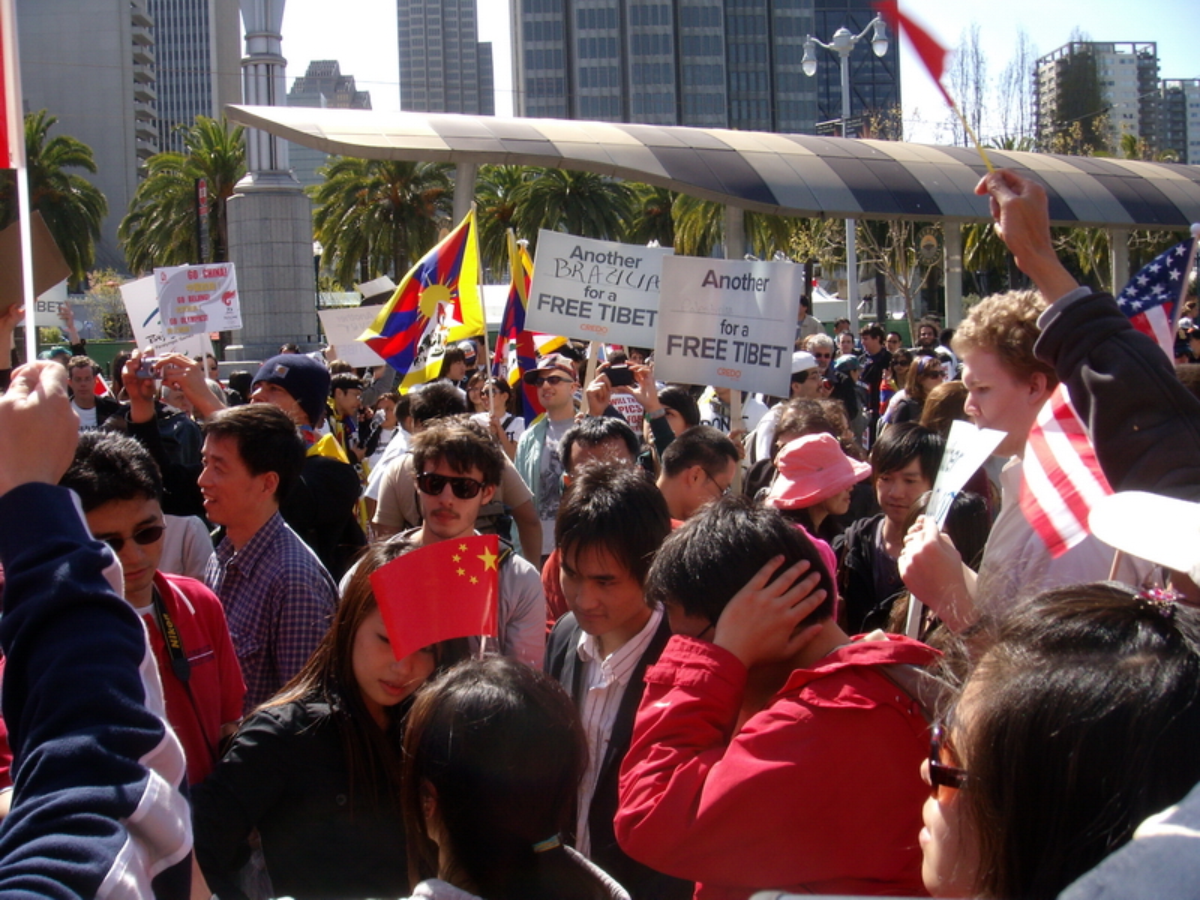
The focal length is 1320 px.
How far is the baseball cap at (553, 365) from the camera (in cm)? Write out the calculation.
Opposite edges: (522, 378), (576, 372)
Real size ≈ 24.2 cm
Apparent size = √((576 − 522)² + (378 − 372)²) = 54 px
Distance = focal length × real size ÷ apparent size = 1320 × 24.2 ÷ 54 = 591.6 cm
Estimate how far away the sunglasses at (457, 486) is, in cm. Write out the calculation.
Opposite edges: (415, 478), (484, 487)
Real size ≈ 15.0 cm
Apparent size = √((484 − 415)² + (487 − 478)²) = 70 px
Distance = focal length × real size ÷ apparent size = 1320 × 15.0 ÷ 70 = 282.9 cm
